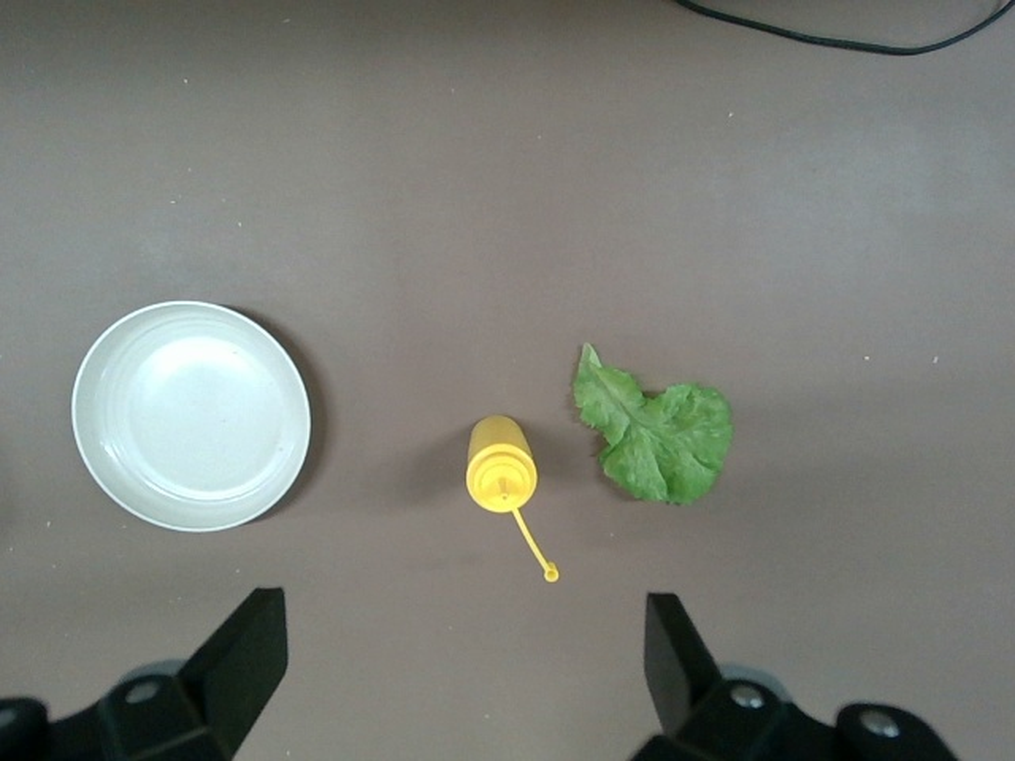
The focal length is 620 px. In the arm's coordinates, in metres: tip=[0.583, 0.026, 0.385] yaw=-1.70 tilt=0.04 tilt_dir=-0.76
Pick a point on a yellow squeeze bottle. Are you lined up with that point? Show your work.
Yellow squeeze bottle: at (501, 476)
Spot straight below the gripper: (484, 414)
Error right in the picture ≈ 0.013 m
Error up in the picture ≈ -0.021 m
Picture right, in the arm's axes = (cos(yaw), sin(yaw)) = (cos(-1.70), sin(-1.70)) = (-0.129, -0.992)
Picture up, in the arm's axes = (-sin(yaw), cos(yaw)) = (0.992, -0.129)
Move = error right × picture right + error up × picture up = 0.013 × (-0.129, -0.992) + (-0.021) × (0.992, -0.129) = (-0.023, -0.010) m
New position = tip + move = (0.583, 0.026) + (-0.023, -0.010) = (0.560, 0.016) m
Distance to move = √((-0.023)² + (-0.010)²) = 0.025 m
Lined up (within 0.02 m)? 0.025 ≥ 0.02, so no
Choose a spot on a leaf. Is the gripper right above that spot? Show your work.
Leaf: at (668, 439)
Spot straight below the gripper: (484, 414)
Error right in the picture ≈ 0.163 m
Error up in the picture ≈ -0.024 m
Picture right, in the arm's axes = (cos(yaw), sin(yaw)) = (cos(-1.70), sin(-1.70)) = (-0.129, -0.992)
Picture up, in the arm's axes = (-sin(yaw), cos(yaw)) = (0.992, -0.129)
Move = error right × picture right + error up × picture up = 0.163 × (-0.129, -0.992) + (-0.024) × (0.992, -0.129) = (-0.045, -0.159) m
New position = tip + move = (0.583, 0.026) + (-0.045, -0.159) = (0.538, -0.133) m
Distance to move = √((-0.045)² + (-0.159)²) = 0.165 m
Lined up (within 0.02 m)? 0.165 ≥ 0.02, so no
